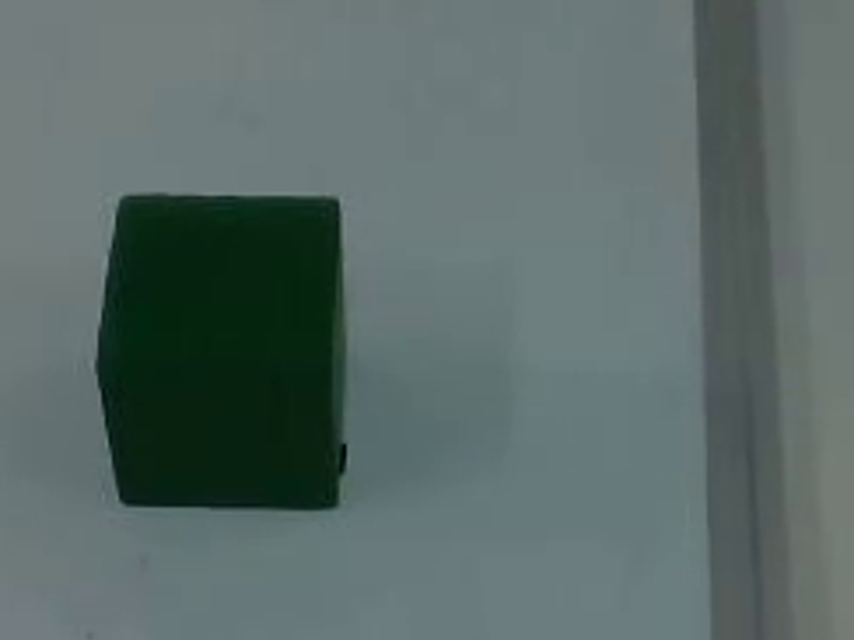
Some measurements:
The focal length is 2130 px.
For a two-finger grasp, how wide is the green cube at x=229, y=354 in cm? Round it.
approx. 5cm

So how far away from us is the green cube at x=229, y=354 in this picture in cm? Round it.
approx. 43cm

